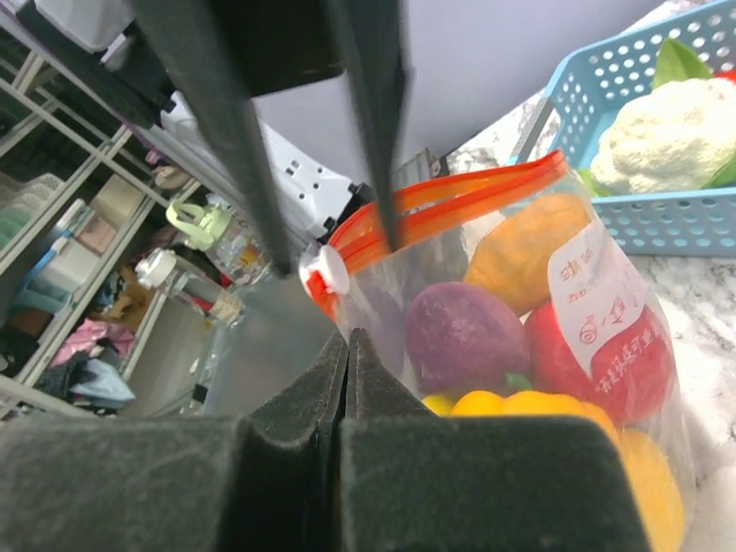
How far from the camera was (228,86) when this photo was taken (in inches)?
4.44

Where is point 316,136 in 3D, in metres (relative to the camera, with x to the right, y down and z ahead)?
(-0.090, -0.237, 0.752)

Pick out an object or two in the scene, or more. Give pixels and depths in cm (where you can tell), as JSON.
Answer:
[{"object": "white cauliflower", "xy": [667, 138], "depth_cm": 33.0}, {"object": "zipper", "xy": [460, 196]}]

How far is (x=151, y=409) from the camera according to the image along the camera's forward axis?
2.118 meters

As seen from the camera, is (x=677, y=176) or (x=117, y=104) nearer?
(x=677, y=176)

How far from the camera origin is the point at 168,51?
0.108 metres

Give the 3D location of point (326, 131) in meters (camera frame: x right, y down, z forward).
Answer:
(-0.074, -0.243, 0.746)

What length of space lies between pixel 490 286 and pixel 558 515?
12.1 cm

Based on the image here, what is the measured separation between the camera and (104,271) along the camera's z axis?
214.6 centimetres

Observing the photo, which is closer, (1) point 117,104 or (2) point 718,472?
(2) point 718,472

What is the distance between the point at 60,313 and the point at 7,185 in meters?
0.736

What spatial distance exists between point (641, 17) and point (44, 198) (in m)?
2.471

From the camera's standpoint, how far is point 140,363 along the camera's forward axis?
2172 mm

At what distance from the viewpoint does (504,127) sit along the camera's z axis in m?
0.643

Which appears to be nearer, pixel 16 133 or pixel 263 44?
pixel 263 44

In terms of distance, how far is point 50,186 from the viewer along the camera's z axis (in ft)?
7.149

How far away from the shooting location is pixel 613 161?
36.8 cm

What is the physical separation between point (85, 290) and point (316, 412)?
235.3 centimetres
